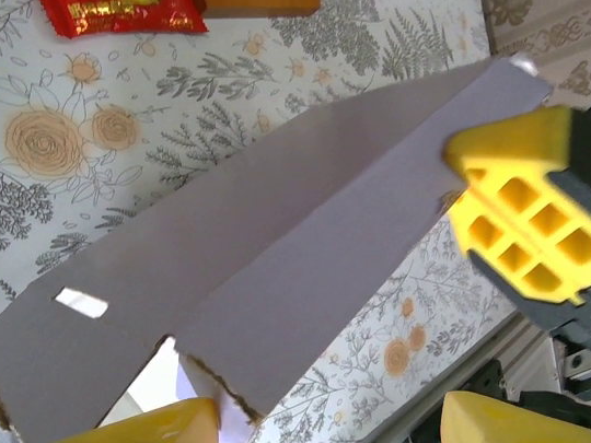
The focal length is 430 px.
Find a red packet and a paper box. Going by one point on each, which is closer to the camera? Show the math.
Red packet: at (73, 15), depth ≈ 25.2 cm
Paper box: at (251, 265), depth ≈ 10.2 cm
Compare the depths: 10.2 < 25.2
Closer to the camera: paper box
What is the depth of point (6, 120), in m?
0.239
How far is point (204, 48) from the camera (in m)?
0.322
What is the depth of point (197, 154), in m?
0.315
